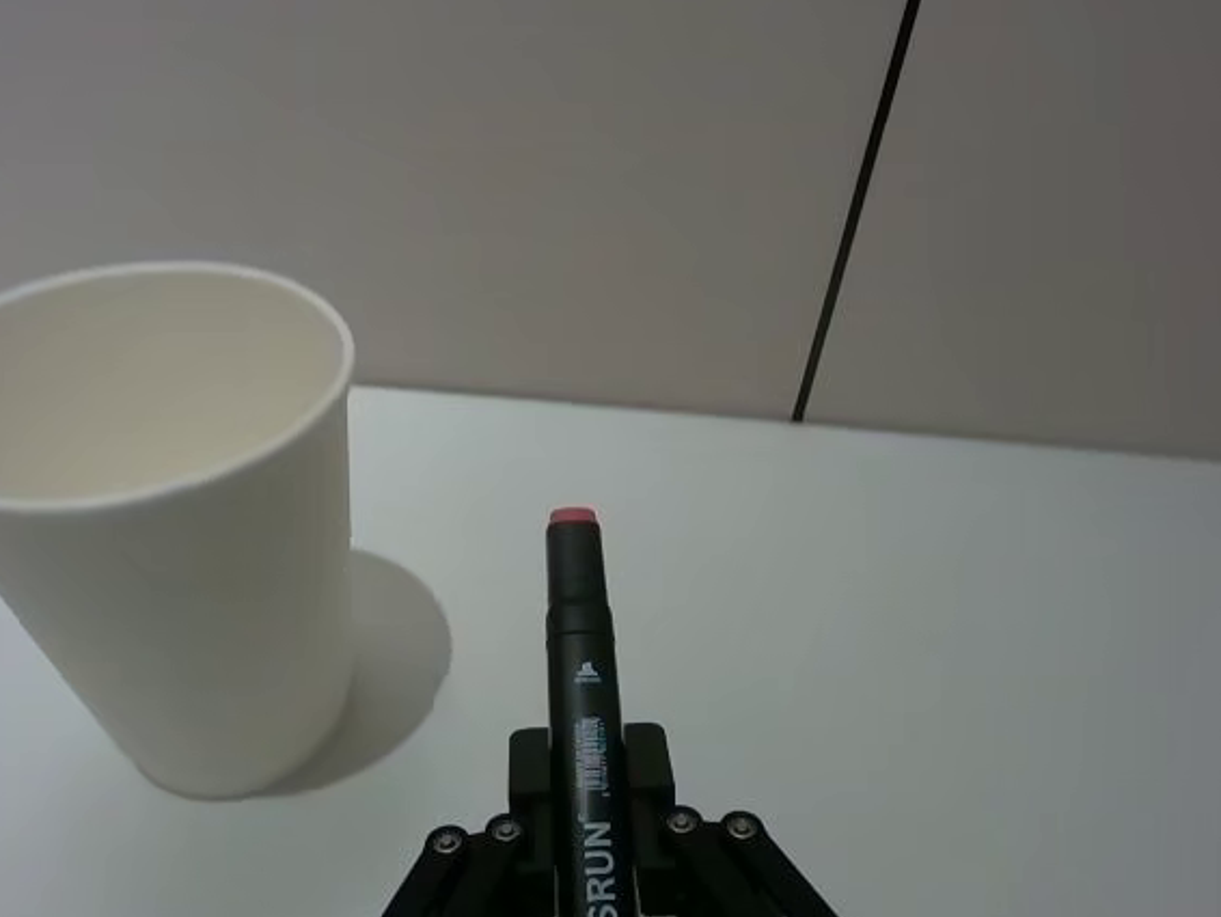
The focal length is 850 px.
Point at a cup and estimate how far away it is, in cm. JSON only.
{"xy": [124, 432], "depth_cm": 20.2}
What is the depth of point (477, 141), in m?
0.28
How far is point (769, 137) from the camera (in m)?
0.27
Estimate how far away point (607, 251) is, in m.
0.30
